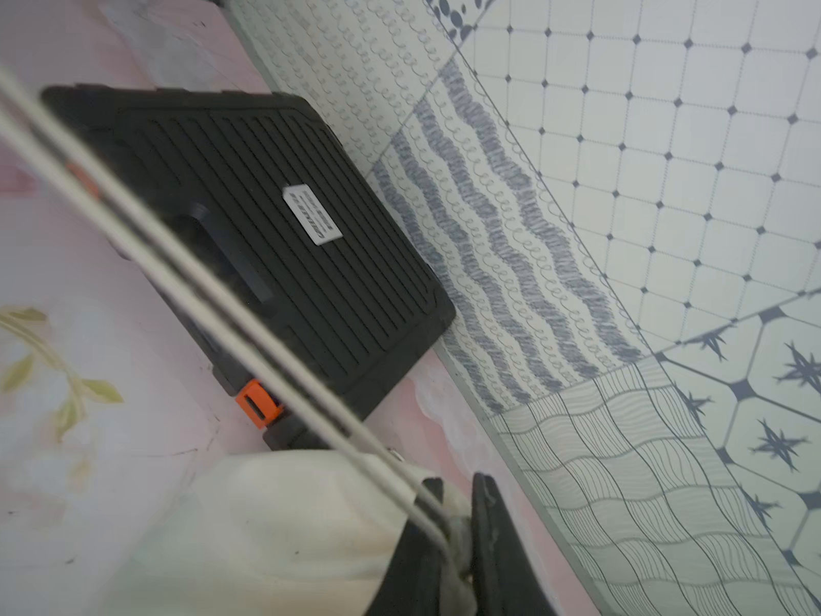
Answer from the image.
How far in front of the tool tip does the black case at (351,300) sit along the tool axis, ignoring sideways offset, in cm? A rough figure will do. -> Roughly 28 cm
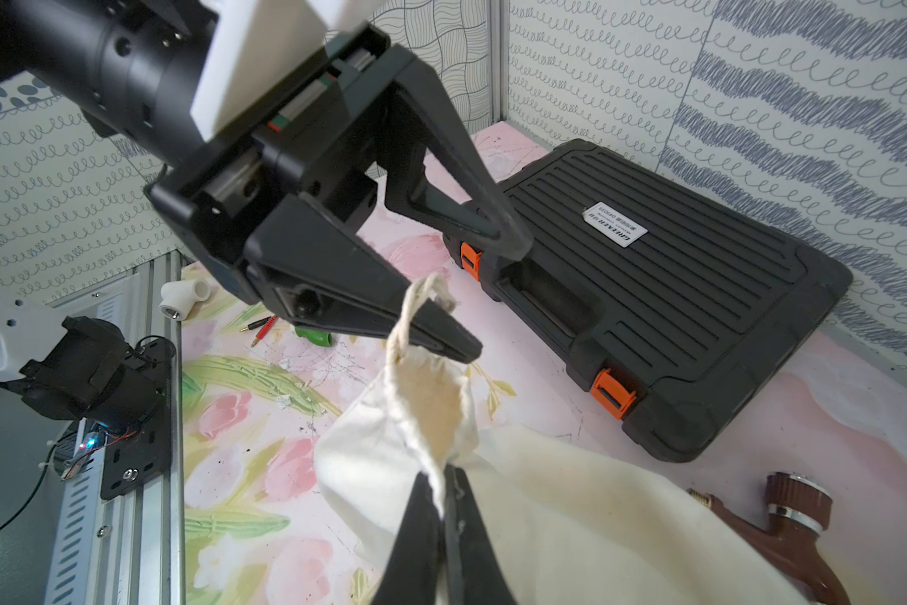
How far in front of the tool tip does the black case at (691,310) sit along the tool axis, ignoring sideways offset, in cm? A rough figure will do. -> Roughly 23 cm
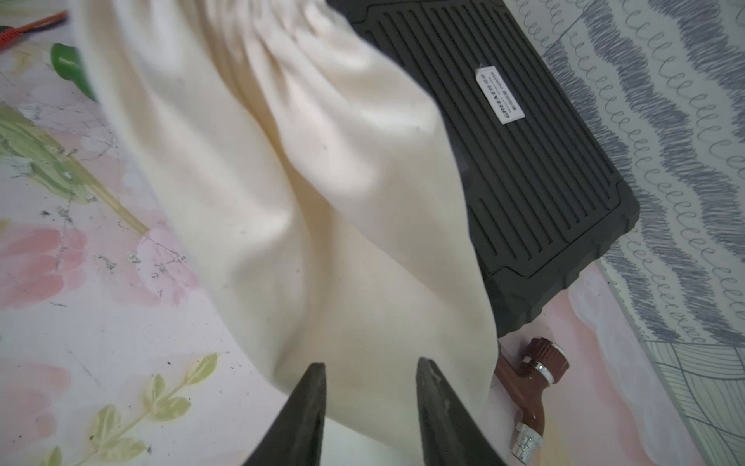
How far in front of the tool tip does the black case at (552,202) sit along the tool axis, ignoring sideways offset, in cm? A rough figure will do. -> Roughly 20 cm
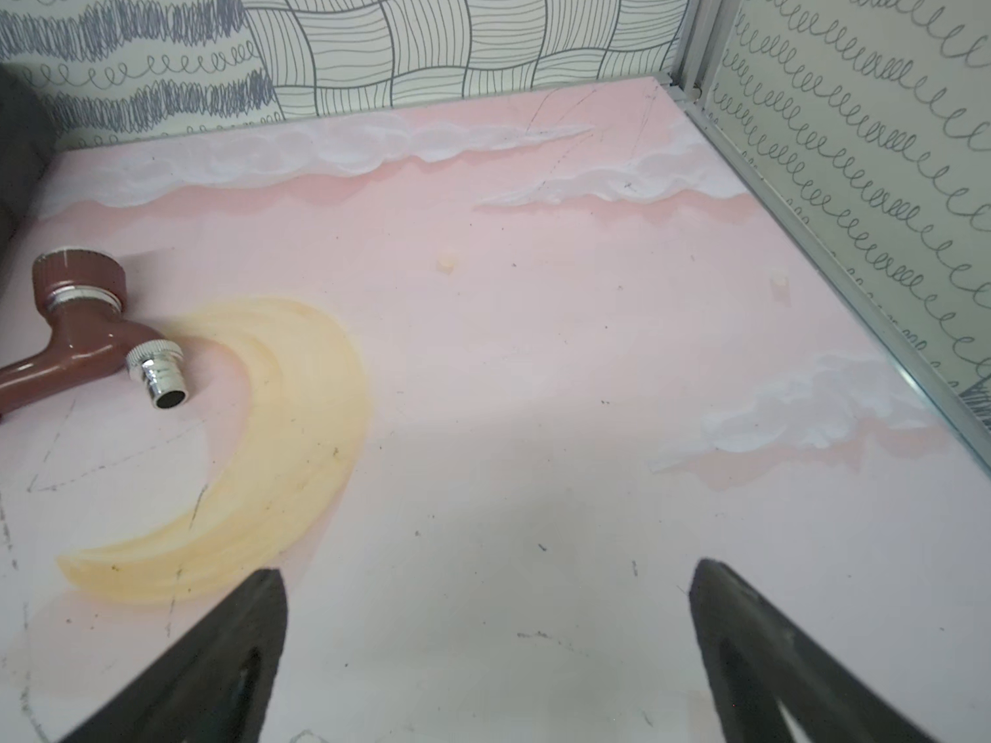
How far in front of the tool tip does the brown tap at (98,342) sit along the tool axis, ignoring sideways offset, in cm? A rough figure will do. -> Roughly 13 cm
